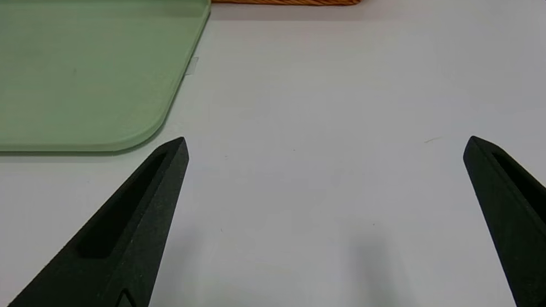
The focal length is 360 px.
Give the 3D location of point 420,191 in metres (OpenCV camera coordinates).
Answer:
(0.093, 0.024, 0.221)

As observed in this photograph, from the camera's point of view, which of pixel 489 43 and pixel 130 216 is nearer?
pixel 130 216

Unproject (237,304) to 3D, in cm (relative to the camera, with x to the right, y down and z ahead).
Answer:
(-1.7, 7.4, 17.6)

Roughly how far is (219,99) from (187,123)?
0.119 feet

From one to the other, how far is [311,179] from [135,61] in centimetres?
21.9

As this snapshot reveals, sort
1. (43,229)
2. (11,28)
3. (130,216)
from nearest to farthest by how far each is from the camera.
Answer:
(130,216), (43,229), (11,28)

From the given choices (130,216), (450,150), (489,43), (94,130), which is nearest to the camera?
(130,216)

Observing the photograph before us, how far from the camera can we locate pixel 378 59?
0.339 meters

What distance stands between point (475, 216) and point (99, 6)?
460 millimetres

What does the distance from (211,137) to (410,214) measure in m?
0.147

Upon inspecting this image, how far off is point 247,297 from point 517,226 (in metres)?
0.129

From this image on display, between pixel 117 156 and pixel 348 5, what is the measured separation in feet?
1.048

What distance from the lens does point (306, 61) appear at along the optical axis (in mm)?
340

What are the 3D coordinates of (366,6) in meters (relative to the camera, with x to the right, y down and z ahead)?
(0.111, -0.175, 0.430)

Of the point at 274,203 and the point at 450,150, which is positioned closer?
the point at 274,203

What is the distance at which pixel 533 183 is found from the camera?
0.095 meters

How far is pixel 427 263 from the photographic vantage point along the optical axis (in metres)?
0.185

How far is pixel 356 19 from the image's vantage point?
0.404 meters

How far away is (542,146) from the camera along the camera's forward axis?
244 millimetres

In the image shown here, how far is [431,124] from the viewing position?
267 millimetres

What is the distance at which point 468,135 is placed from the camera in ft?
0.841

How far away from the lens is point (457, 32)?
0.374 metres

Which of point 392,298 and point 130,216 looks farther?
point 392,298
